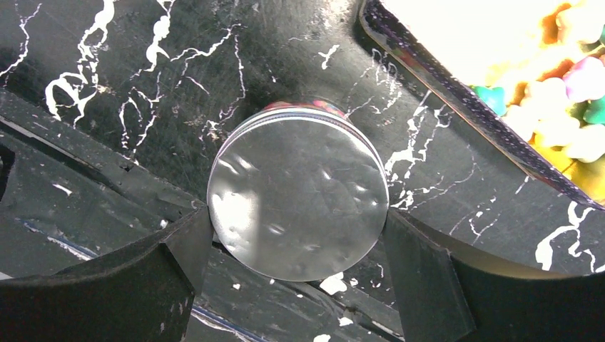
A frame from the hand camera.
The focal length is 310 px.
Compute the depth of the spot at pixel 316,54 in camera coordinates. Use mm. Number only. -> 186
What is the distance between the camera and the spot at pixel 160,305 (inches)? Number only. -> 3.6
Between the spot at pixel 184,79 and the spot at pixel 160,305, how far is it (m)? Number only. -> 0.147
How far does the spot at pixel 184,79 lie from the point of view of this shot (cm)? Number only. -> 19.4
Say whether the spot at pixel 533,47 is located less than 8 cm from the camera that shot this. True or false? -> false
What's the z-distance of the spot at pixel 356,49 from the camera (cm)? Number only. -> 18.5
